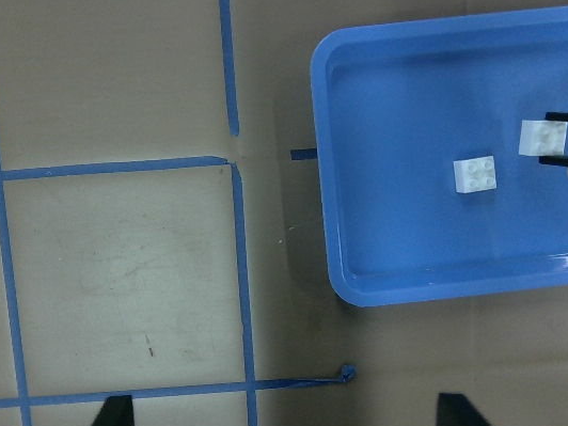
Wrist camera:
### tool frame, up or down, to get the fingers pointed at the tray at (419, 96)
Up

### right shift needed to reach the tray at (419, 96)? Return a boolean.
True

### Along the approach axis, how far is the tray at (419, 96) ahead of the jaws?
Around 35.1 centimetres

